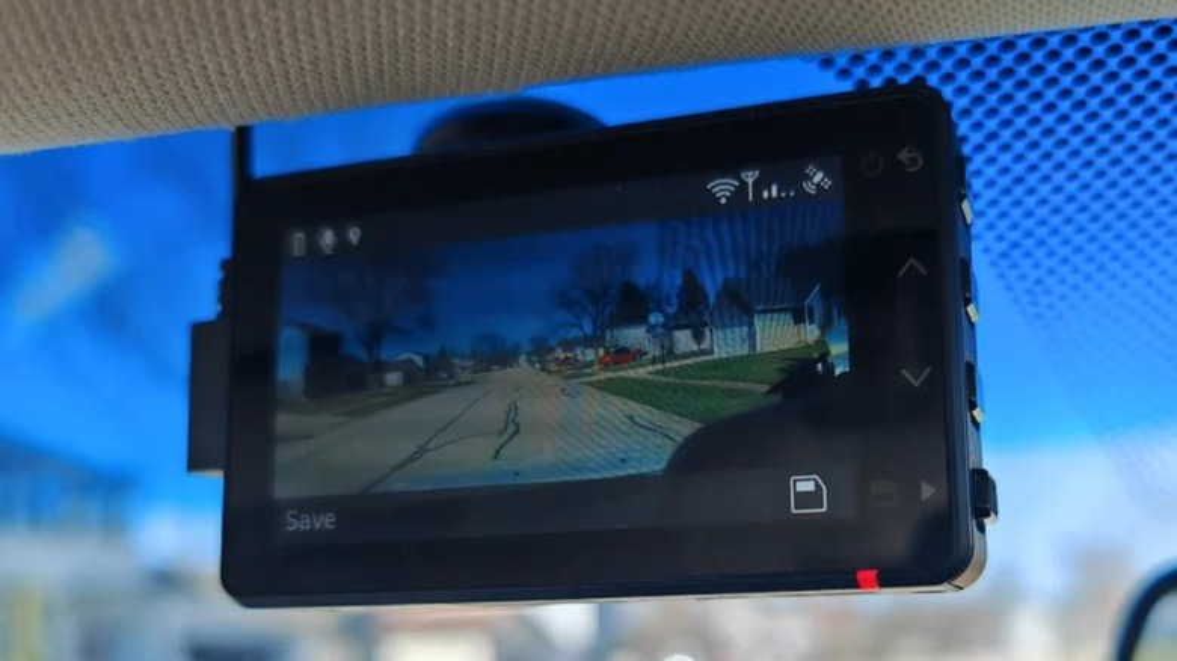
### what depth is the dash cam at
~24.2 cm.

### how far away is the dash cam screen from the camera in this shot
~24.6 cm.

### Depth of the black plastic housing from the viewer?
~23.6 cm.

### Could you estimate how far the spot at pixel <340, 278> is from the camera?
~26.0 cm.

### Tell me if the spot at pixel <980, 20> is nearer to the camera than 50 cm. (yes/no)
Yes.

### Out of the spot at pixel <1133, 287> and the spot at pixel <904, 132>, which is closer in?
The spot at pixel <904, 132>.

